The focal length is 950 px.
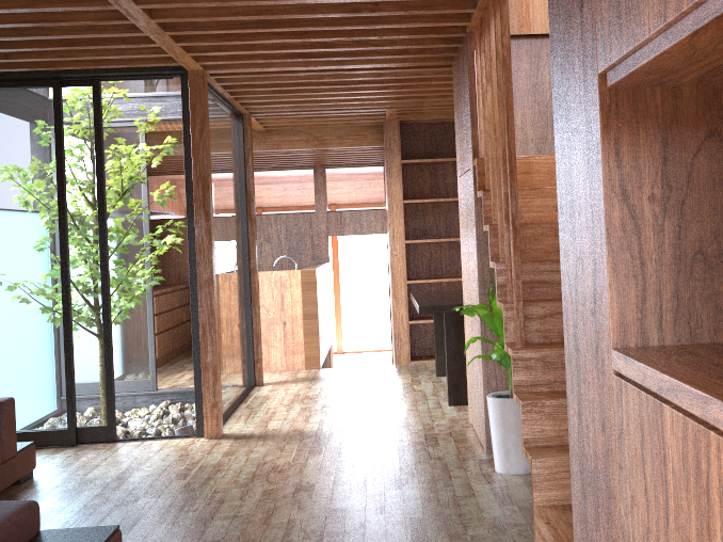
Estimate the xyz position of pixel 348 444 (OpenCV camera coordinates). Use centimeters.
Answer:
(-7, 101, 561)

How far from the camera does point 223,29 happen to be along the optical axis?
15.9 feet

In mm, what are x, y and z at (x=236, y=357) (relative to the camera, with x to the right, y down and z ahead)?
(-943, 655, 7312)

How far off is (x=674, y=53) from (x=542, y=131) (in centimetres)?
438

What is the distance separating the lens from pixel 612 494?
7.36 ft

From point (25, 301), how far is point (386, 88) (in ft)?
9.49

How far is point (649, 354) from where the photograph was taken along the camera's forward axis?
204 centimetres

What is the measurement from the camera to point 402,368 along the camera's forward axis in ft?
28.4

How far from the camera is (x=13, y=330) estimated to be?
606 centimetres

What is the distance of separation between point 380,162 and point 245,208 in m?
3.63

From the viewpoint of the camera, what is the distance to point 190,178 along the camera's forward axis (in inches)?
237

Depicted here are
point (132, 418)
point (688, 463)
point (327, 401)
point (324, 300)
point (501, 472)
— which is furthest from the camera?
point (324, 300)

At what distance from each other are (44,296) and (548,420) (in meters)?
3.60

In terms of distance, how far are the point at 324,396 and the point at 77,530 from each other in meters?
3.87

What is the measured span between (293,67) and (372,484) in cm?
270

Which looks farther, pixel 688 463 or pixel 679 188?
pixel 679 188

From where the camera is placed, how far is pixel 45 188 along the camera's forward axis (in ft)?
19.8

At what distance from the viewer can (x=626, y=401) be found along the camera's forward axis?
2.06 m

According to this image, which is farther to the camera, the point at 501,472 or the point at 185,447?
the point at 185,447

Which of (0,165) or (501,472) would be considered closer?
(501,472)

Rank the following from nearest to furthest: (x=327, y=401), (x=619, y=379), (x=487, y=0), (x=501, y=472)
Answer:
(x=619, y=379) < (x=487, y=0) < (x=501, y=472) < (x=327, y=401)

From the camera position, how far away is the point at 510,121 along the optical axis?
3.95 m

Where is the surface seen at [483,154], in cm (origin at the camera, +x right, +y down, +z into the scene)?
(65, -62, 496)
